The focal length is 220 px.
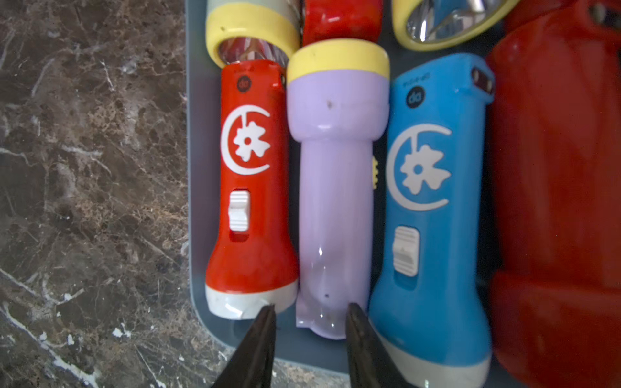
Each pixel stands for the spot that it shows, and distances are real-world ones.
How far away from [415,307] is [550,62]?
0.306 feet

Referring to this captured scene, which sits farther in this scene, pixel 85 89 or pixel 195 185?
pixel 85 89

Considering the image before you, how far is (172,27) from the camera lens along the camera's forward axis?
6.08 inches

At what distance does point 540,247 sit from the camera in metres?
0.075

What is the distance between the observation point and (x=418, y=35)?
0.318ft

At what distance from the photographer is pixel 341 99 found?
0.288ft

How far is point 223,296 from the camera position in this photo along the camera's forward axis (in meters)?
0.100

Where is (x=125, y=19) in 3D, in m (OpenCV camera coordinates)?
(-0.138, -0.122, 0.164)

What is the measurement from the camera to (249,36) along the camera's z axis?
94mm

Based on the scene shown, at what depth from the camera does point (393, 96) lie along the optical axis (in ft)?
0.318

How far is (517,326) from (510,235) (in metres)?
0.030

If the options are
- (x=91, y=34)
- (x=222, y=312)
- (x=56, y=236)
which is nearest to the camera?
(x=222, y=312)

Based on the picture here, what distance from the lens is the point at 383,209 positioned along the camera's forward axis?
120mm

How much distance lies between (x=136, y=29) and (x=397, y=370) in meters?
0.244

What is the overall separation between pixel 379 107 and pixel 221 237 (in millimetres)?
92

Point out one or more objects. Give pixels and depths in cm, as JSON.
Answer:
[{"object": "shallow slate-blue tray", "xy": [198, 201], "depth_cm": 11.0}, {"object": "lilac flashlight", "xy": [335, 201], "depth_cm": 9.5}, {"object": "red flashlight", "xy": [250, 188], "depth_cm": 10.5}, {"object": "blue flashlight", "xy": [433, 218], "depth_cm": 8.3}]

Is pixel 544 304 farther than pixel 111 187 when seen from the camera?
No

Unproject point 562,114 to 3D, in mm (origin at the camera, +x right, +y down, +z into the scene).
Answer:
(84, -24, 72)
